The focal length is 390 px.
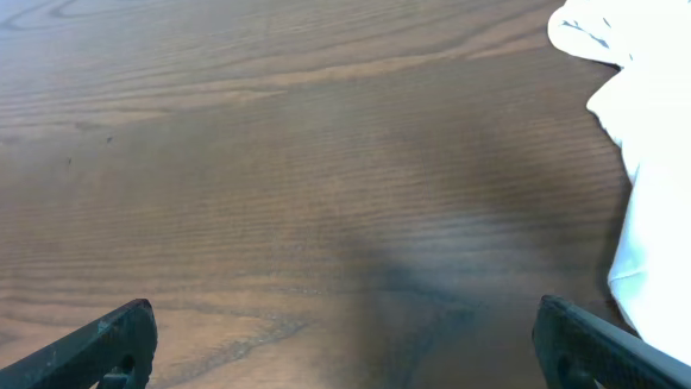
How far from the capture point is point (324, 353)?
0.642 ft

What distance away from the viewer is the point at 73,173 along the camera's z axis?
1.040 feet

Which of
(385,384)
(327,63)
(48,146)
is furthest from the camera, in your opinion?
(48,146)

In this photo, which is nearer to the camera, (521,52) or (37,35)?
(521,52)

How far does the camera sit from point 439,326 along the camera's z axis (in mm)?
190

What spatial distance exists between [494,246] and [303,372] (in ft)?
0.38

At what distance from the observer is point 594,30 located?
0.831 ft

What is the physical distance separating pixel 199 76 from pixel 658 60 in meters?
0.34

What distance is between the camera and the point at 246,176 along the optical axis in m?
0.27

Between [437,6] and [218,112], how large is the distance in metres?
0.20

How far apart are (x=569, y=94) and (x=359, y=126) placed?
136 millimetres

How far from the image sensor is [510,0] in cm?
30.5

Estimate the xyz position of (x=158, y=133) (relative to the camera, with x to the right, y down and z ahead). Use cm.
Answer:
(-15.6, -5.1, 31.8)

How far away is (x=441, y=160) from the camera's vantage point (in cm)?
24.1

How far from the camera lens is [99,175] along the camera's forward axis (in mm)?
308

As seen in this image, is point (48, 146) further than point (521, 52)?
Yes

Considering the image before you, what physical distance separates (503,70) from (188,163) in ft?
0.79

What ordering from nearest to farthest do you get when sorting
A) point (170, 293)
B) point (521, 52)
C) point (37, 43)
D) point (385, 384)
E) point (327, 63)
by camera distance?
point (385, 384)
point (170, 293)
point (521, 52)
point (327, 63)
point (37, 43)

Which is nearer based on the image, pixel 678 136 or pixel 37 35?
pixel 678 136

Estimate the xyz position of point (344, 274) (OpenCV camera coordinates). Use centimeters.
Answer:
(-0.1, 4.4, 21.6)

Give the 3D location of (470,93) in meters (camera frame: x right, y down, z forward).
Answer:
(0.086, -0.069, 0.264)

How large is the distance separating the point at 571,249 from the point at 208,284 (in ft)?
0.66

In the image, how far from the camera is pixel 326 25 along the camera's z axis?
0.34m
